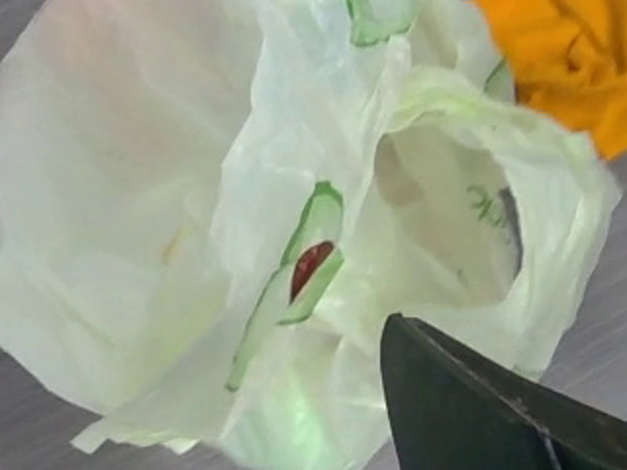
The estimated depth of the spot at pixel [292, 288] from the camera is 8 in.
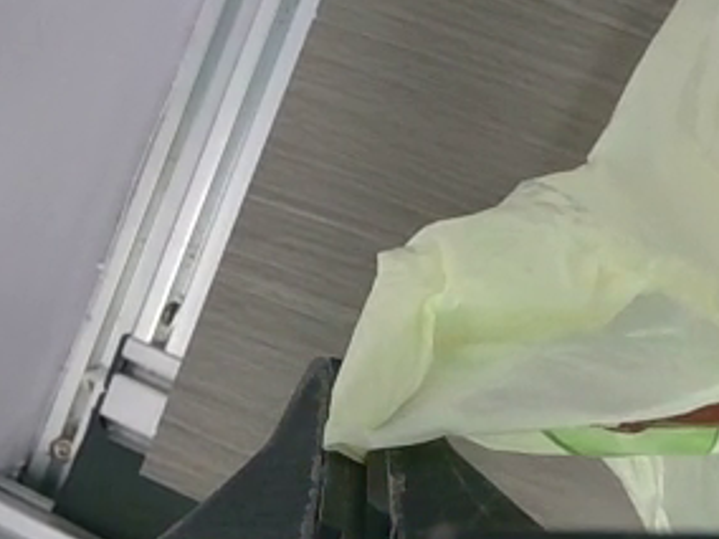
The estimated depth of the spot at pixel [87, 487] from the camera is 19 in.
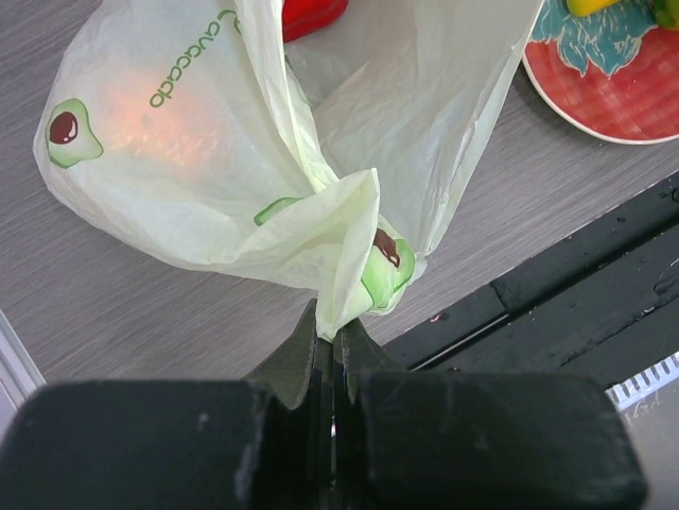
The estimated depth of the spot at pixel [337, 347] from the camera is 4 in.
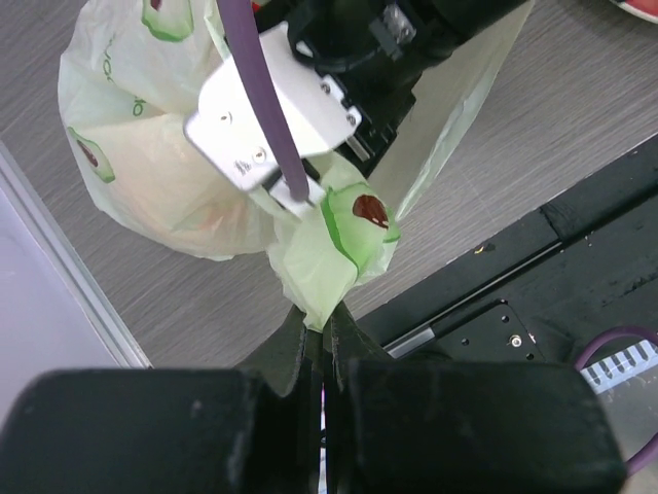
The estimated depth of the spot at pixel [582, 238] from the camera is 14 in.
